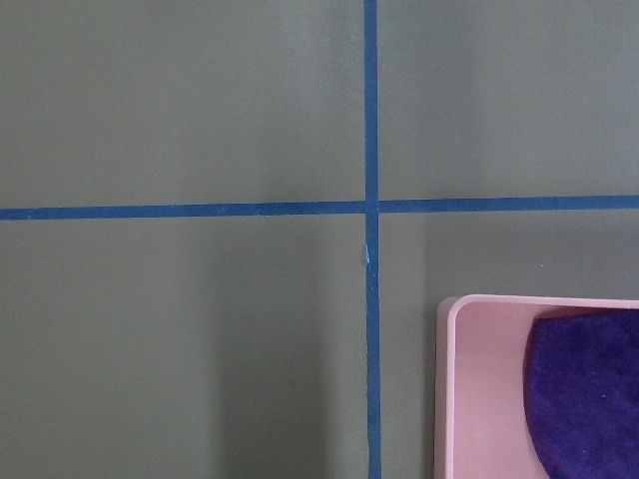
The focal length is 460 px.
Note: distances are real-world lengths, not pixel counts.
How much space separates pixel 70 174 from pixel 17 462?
0.247 metres

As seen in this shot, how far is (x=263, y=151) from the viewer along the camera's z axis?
375mm

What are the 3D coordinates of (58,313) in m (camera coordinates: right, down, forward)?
(-0.220, 0.064, 0.387)

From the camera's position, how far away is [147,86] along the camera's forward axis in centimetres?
38.7

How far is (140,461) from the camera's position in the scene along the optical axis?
375mm

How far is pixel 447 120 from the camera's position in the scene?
1.183 feet

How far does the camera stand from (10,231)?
15.55 inches

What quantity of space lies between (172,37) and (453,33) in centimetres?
23.0

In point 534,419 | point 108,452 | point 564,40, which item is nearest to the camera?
point 534,419

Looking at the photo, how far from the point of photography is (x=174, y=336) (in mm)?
376

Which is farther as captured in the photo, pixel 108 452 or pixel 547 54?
pixel 108 452

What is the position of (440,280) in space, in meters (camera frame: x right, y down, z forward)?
(0.093, 0.033, 0.356)

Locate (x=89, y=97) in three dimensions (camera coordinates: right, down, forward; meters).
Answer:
(-0.197, -0.120, 0.392)

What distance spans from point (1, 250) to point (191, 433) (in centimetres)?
22.6

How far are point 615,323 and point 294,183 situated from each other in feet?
0.843

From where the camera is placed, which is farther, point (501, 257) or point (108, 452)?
point (108, 452)

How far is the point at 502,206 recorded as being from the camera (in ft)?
1.161

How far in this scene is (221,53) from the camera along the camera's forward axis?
382mm

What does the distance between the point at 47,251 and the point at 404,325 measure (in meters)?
0.304

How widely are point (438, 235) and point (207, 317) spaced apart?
0.196 m

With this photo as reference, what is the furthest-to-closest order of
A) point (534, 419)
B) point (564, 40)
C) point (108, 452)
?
point (108, 452)
point (564, 40)
point (534, 419)

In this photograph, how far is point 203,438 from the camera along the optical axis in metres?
0.370
